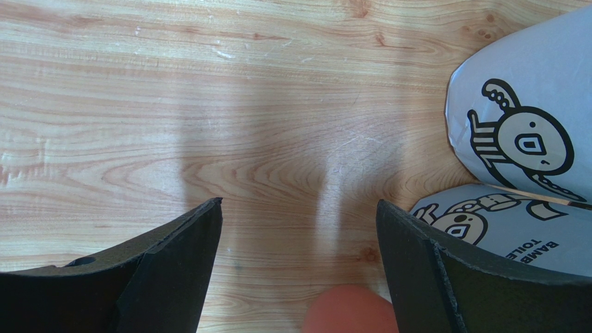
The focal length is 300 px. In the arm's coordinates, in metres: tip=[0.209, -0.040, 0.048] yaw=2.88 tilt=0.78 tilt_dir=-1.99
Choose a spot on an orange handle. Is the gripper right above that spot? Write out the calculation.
Orange handle: at (348, 313)
Going straight down, the gripper lands at: (288, 192)
Gap right in the image ≈ 0.030 m
Gap up in the image ≈ -0.065 m
Image right, in the arm's axes = (cos(yaw), sin(yaw)) = (cos(2.88), sin(2.88)) = (-0.966, 0.259)
Image up, in the arm's axes = (-sin(yaw), cos(yaw)) = (-0.259, -0.966)
Move = gap right × image right + gap up × image up = 0.030 × (-0.966, 0.259) + (-0.065) × (-0.259, -0.966) = (-0.012, 0.071) m
New position = tip + move = (0.209, -0.040) + (-0.012, 0.071) = (0.197, 0.031) m
Length of the move = √((-0.012)² + 0.071²) = 0.072 m
Lined up (within 0.02 m)? 0.072 ≥ 0.02, so no
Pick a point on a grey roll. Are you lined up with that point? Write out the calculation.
Grey roll: at (517, 132)
Going straight down, the gripper lands at: (288, 192)
Gap right in the image ≈ 0.106 m
Gap up in the image ≈ 0.039 m
Image right, in the arm's axes = (cos(yaw), sin(yaw)) = (cos(2.88), sin(2.88)) = (-0.966, 0.259)
Image up, in the arm's axes = (-sin(yaw), cos(yaw)) = (-0.259, -0.966)
Move = gap right × image right + gap up × image up = 0.106 × (-0.966, 0.259) + 0.039 × (-0.259, -0.966) = (-0.112, -0.010) m
New position = tip + move = (0.209, -0.040) + (-0.112, -0.010) = (0.097, -0.050) m
Length of the move = √((-0.112)² + (-0.010)²) = 0.112 m
Lined up (within 0.02 m)? 0.112 ≥ 0.02, so no
